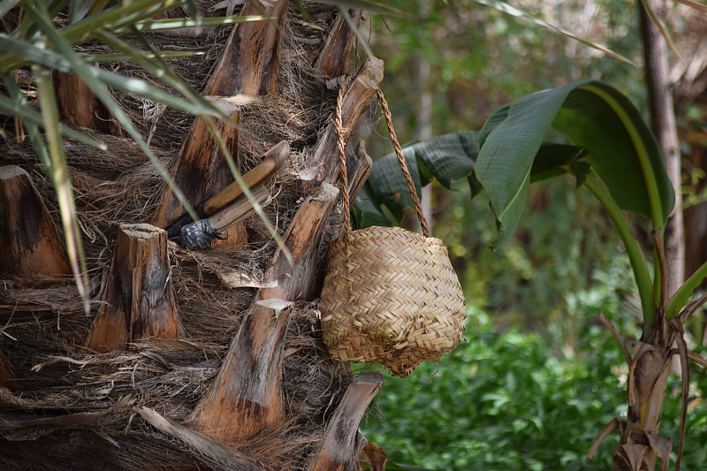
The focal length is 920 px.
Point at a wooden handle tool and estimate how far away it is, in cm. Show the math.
Location: (235, 188)
Edges: (167, 235), (289, 149)
Span in pixels = √((289 - 167)² + (235 - 149)²) = 149 px
Physical span ≈ 20.6 cm
Depth = focal length · physical span / span in pixels = 920 · 20.6 / 149 = 127.2 cm
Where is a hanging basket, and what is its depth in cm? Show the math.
Location: (391, 292)
Edges: (380, 93), (404, 376)
Span in pixels = √((404 - 380)² + (376 - 93)²) = 284 px
Physical span ≈ 40.8 cm
Depth = focal length · physical span / span in pixels = 920 · 40.8 / 284 = 132.2 cm
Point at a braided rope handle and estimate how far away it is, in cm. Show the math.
Location: (398, 155)
Edges: (341, 86), (426, 236)
Span in pixels = √((426 - 341)² + (236 - 86)²) = 172 px
Physical span ≈ 25.6 cm
Depth = focal length · physical span / span in pixels = 920 · 25.6 / 172 = 136.9 cm
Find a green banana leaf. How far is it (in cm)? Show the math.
Location: (444, 170)
Edges: (361, 192), (581, 148)
Span in pixels = √((581 - 361)² + (192 - 148)²) = 224 px
Physical span ≈ 45.0 cm
Depth = focal length · physical span / span in pixels = 920 · 45.0 / 224 = 184.8 cm
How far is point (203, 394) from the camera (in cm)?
124.7
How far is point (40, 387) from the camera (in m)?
1.248
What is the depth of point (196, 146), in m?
1.270
